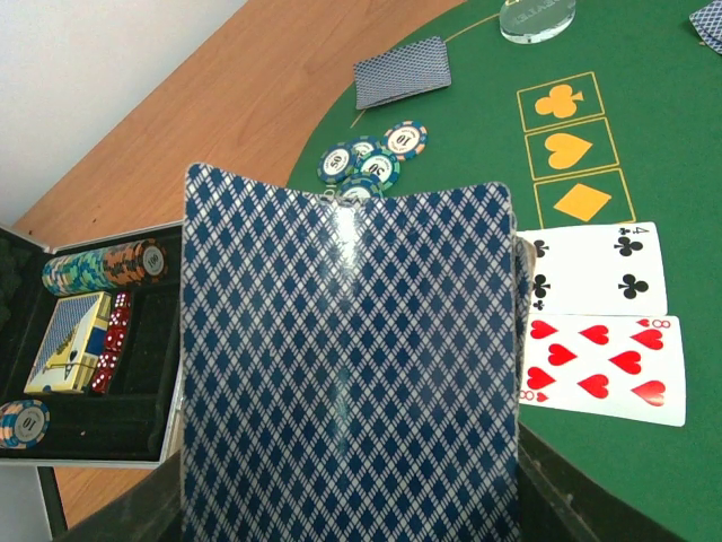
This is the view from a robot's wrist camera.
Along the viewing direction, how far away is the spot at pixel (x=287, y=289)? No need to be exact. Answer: I'd say 7 centimeters.
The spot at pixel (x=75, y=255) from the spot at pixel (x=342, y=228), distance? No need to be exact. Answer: That's roughly 44 centimeters.
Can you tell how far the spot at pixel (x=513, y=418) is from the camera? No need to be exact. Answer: I'd estimate 7 centimeters.
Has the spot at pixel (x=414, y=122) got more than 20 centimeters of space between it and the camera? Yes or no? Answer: yes
